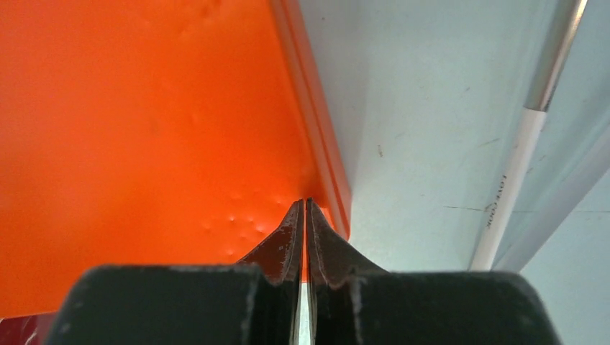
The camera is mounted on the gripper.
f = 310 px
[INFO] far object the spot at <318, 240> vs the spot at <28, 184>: the spot at <28, 184>
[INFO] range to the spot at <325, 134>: 18.3 centimeters
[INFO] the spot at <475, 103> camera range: 19.9 centimeters
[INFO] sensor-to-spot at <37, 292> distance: 24.2 centimeters
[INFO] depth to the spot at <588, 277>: 22.9 centimeters
